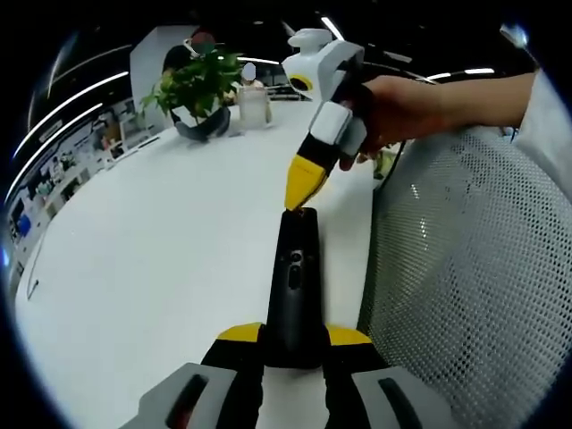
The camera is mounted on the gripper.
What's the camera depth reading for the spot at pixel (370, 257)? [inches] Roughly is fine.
About 7 in
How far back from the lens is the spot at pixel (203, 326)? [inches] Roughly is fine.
About 5 in
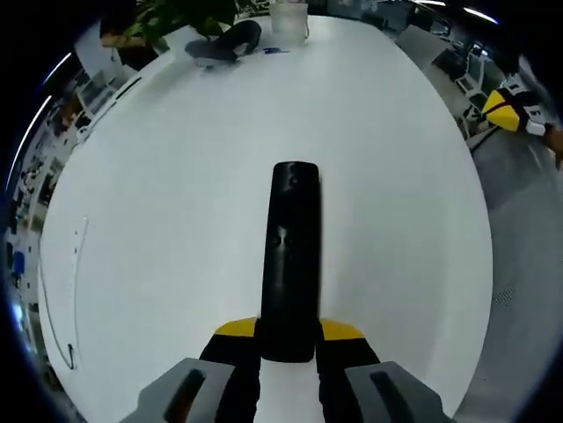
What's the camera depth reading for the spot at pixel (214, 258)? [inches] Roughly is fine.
About 6 in
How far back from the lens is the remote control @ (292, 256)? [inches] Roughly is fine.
About 5 in
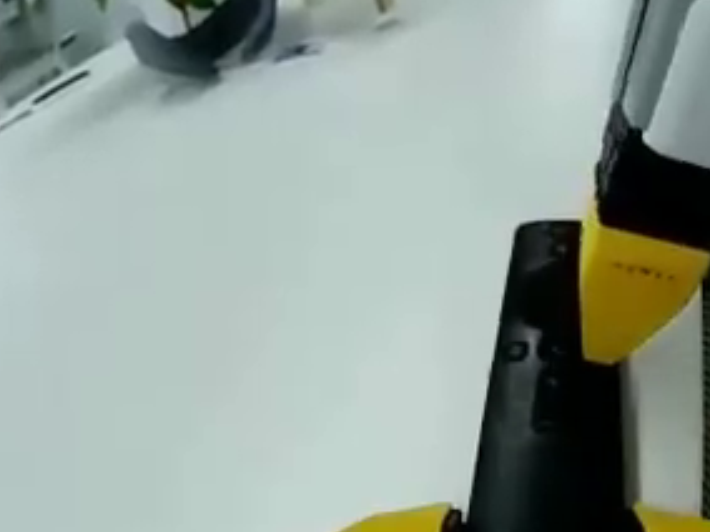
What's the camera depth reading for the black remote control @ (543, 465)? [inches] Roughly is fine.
About 4 in
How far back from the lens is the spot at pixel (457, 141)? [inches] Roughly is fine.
About 12 in
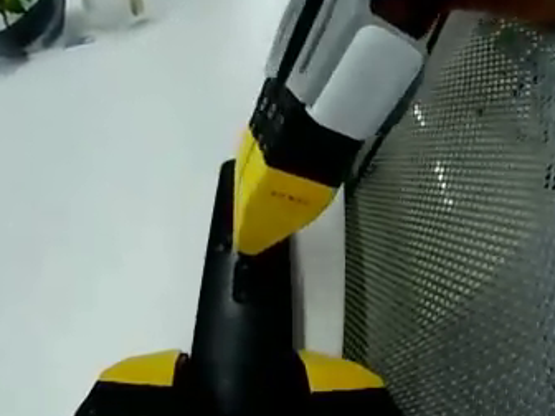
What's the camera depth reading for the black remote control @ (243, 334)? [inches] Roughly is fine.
About 4 in
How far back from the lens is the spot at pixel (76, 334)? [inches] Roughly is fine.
About 5 in
